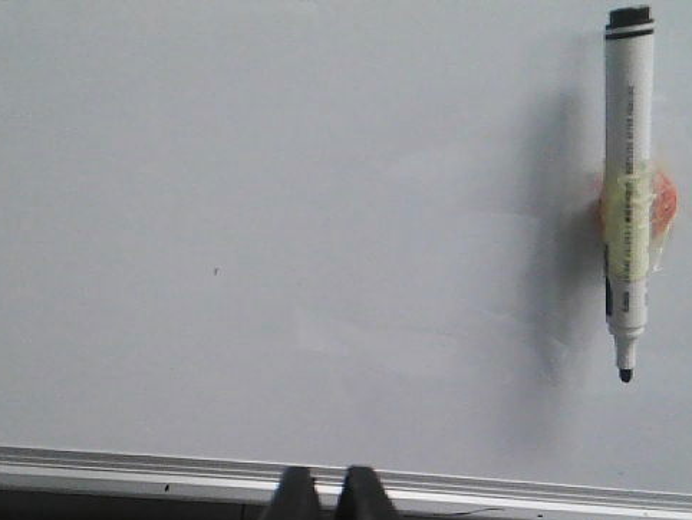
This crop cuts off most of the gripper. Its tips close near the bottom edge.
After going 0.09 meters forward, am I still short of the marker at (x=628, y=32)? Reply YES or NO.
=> YES
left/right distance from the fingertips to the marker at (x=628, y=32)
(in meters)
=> Maybe 0.098 meters to the right.
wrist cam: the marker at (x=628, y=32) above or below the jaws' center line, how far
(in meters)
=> Just 0.077 meters up.
